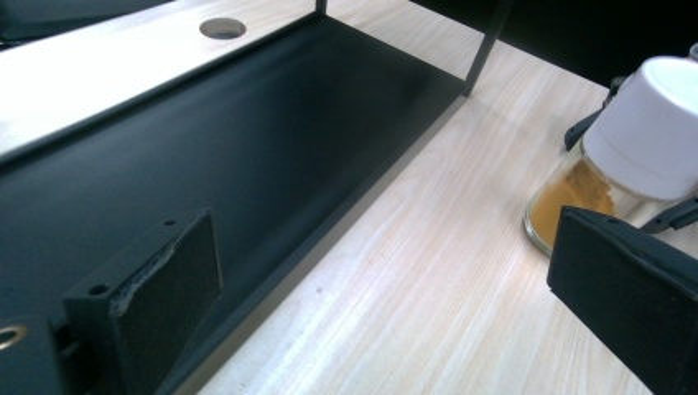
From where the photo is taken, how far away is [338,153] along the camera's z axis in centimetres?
27.7

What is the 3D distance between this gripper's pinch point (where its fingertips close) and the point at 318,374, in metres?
0.11

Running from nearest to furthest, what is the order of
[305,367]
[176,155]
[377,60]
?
[305,367], [176,155], [377,60]

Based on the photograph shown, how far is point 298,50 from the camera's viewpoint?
1.198 ft

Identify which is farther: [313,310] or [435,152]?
[435,152]

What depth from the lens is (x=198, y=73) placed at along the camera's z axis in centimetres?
31.2

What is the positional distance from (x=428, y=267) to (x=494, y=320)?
4.8 cm

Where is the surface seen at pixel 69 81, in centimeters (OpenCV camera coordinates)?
(-23.4, -9.8, 29.7)

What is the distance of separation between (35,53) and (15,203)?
183mm

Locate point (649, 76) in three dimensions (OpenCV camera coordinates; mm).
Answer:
(143, -58, 169)

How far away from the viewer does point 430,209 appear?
10.15 inches

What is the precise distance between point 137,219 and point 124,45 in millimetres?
221

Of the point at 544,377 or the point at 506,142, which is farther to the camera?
the point at 506,142

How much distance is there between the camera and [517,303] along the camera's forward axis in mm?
220

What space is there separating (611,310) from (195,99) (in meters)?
0.31

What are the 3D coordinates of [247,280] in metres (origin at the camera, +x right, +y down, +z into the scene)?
(-0.058, 0.047, 0.203)

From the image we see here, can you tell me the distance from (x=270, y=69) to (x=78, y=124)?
161 millimetres

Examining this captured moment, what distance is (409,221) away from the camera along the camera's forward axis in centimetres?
24.9

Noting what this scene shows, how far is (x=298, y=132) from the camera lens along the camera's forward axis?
286 millimetres

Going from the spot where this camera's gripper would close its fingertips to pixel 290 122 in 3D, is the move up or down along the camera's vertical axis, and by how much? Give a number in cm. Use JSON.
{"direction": "up", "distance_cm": 6.9}

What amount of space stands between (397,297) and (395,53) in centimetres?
27.5

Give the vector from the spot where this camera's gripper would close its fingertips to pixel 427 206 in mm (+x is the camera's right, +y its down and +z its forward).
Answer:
(47, -1, 146)

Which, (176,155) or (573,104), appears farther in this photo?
(573,104)

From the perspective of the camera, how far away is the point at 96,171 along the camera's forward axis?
238 millimetres

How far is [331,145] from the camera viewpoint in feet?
0.92

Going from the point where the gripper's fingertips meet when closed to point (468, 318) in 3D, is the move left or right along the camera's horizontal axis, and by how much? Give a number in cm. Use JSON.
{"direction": "right", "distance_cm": 6.1}

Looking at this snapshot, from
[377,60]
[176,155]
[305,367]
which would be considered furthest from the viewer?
[377,60]
